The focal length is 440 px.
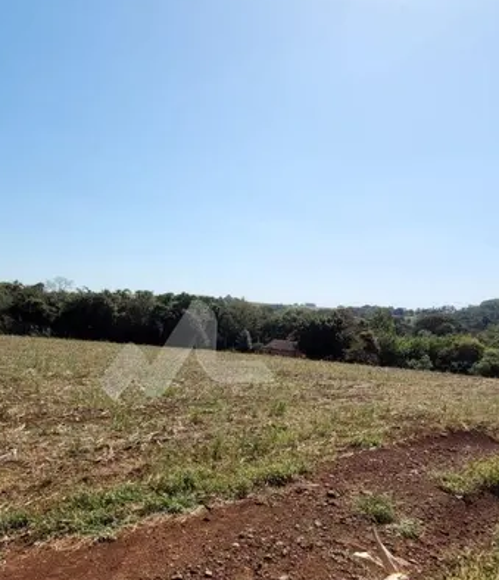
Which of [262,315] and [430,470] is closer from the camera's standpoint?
[430,470]

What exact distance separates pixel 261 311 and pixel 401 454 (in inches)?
1630

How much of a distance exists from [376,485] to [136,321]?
117ft

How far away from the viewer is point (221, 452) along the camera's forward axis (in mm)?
5799

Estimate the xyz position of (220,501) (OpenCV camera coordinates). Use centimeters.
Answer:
(-30, 216, 425)

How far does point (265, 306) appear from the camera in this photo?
5306cm

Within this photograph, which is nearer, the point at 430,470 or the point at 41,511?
the point at 41,511

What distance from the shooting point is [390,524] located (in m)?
4.22

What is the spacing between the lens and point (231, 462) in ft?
17.6

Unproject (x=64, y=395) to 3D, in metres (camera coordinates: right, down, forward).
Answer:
(-4.17, 2.39, 9.24)

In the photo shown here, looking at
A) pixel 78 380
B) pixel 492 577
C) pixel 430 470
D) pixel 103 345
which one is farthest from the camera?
pixel 103 345

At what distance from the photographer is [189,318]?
38.6 m

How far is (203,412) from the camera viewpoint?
8.35m

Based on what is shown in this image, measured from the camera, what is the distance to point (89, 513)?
3.71 metres

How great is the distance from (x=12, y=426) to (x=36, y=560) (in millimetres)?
4222

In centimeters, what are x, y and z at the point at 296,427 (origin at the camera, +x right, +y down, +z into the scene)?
(76, 235, 734)

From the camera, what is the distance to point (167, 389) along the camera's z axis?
1096 centimetres

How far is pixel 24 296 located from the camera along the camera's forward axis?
40.2 meters

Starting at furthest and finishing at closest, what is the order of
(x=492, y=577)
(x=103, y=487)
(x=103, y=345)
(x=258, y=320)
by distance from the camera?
(x=258, y=320), (x=103, y=345), (x=103, y=487), (x=492, y=577)

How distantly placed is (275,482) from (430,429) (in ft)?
13.9

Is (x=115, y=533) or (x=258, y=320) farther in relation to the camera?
(x=258, y=320)

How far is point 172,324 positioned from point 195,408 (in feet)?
102

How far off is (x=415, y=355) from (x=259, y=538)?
3807 cm
